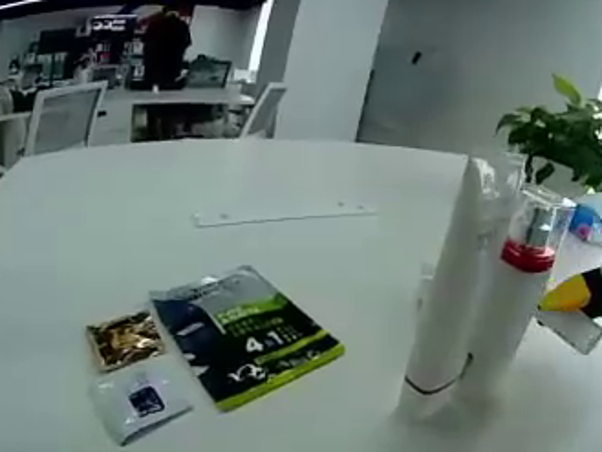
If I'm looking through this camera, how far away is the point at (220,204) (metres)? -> around 0.59 m
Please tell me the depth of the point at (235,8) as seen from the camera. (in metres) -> around 5.40 m
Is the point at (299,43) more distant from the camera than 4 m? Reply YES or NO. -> NO
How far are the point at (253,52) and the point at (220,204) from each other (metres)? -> around 5.80 m
